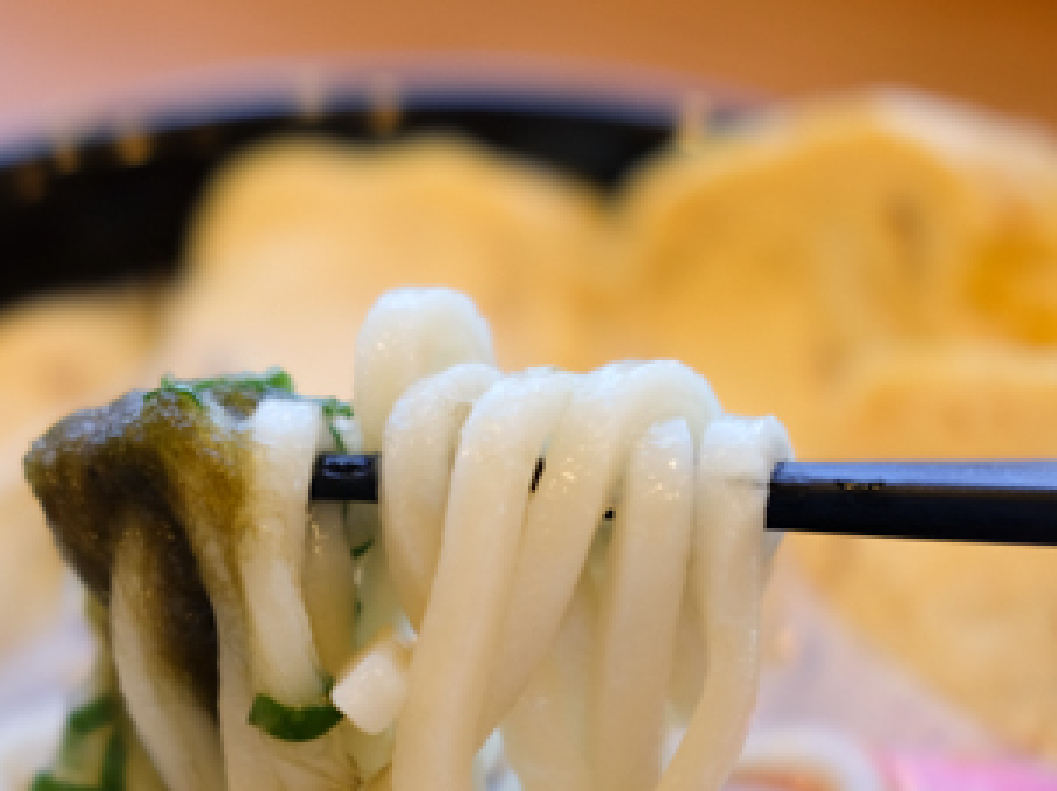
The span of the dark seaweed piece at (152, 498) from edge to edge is 0.022 m.
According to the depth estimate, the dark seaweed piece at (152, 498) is 0.189 m from the camera.
